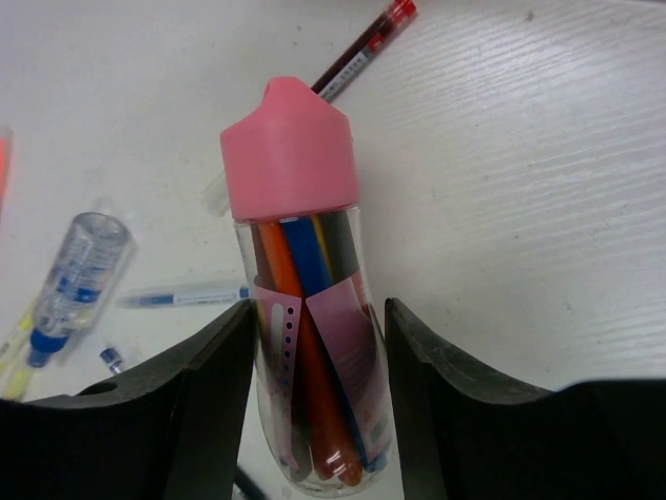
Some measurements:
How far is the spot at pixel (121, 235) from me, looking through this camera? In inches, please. 10.2
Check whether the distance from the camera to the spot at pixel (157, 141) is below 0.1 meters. no
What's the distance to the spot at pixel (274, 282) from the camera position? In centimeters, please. 12.5
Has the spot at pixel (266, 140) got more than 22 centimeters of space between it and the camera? no
